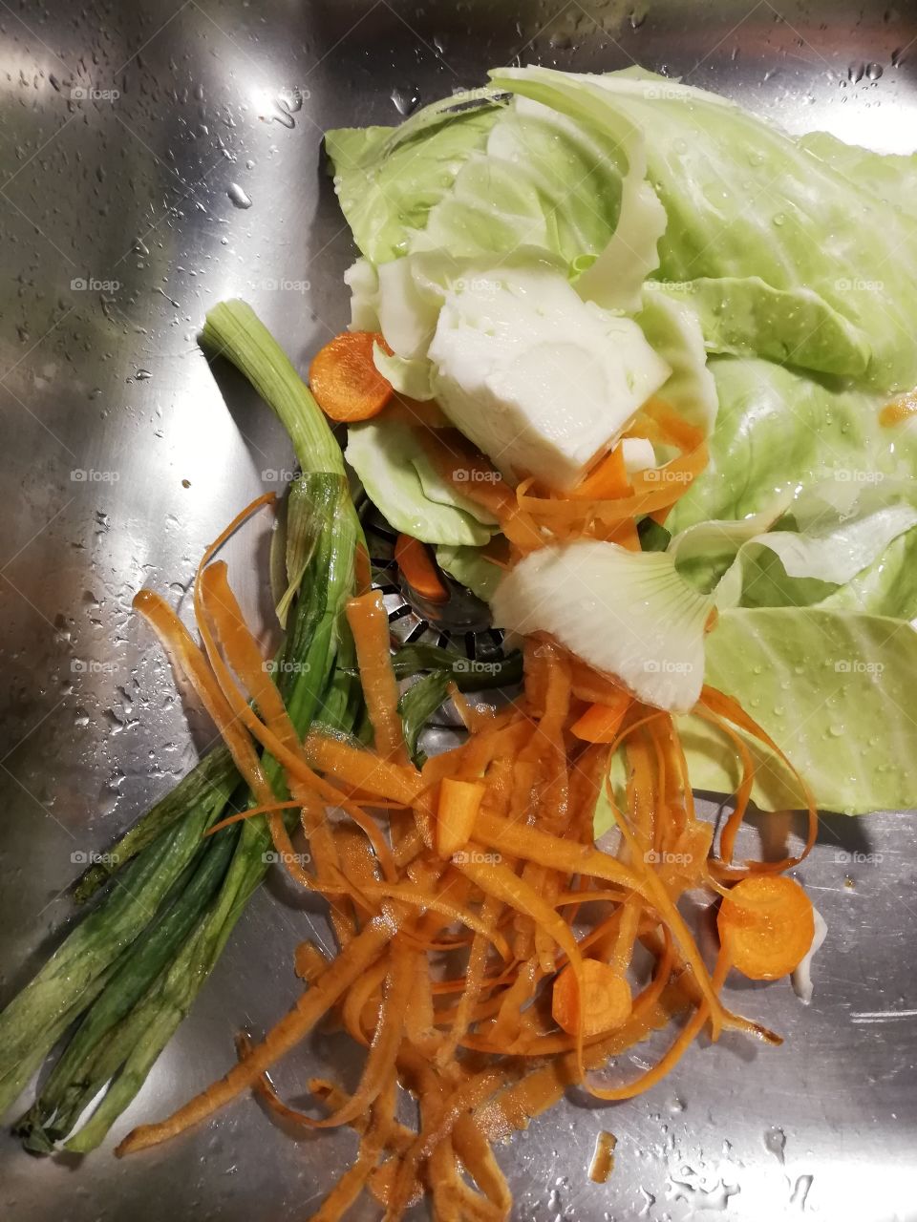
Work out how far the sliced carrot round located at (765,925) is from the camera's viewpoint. Roughly 27.7 cm.
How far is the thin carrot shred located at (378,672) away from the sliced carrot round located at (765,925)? They're about 11.9 cm apart.
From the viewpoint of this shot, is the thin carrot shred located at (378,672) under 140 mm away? Nope
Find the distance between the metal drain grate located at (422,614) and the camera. The depth is 30.5 cm.
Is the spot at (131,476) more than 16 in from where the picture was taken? Nope
